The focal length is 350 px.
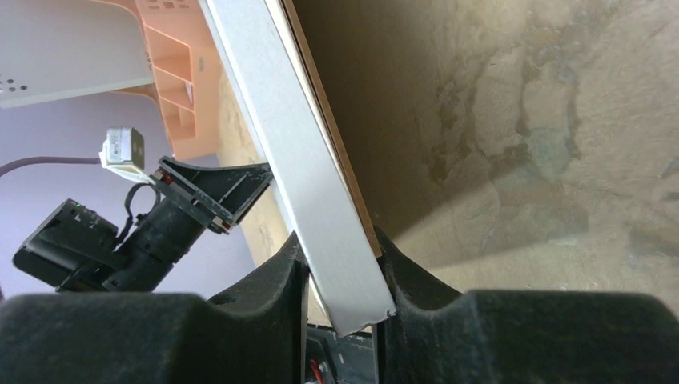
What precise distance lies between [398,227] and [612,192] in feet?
0.436

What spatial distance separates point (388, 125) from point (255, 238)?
0.523 metres

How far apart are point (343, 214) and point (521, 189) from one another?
0.091 meters

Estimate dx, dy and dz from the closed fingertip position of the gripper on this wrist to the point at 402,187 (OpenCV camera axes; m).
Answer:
(0.037, -0.022, 0.070)

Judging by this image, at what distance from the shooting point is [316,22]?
24.9 cm

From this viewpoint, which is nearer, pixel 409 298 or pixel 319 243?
pixel 409 298

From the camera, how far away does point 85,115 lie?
29.48 inches

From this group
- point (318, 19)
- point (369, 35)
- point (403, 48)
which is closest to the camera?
point (403, 48)

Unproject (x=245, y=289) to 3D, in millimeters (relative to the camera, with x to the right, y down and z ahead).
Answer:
(-24, 21, 81)

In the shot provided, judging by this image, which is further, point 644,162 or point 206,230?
point 206,230

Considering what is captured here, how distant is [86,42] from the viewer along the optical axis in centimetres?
58.2

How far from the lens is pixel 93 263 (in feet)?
1.066

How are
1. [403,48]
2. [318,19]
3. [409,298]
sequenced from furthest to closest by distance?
[318,19], [403,48], [409,298]

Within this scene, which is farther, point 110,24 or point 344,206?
point 110,24

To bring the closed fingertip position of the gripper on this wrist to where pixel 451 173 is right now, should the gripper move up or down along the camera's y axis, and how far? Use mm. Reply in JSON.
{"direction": "up", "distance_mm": 28}

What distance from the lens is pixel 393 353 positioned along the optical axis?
3.26 inches

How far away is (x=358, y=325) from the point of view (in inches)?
3.79

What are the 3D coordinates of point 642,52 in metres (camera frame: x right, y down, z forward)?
(0.087, -0.043, 0.101)

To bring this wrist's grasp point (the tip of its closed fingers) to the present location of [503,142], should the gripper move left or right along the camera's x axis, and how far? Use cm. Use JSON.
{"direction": "right", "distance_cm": 6.9}

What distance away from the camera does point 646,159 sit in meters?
0.107

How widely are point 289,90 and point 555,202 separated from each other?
111mm

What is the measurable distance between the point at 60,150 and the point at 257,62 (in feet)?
2.763

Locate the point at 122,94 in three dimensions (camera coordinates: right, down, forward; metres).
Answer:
(-0.512, -0.237, 0.790)

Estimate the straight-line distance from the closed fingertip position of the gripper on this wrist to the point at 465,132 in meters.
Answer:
0.076

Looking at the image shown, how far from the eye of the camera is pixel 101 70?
582 mm

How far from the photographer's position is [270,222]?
0.536 meters
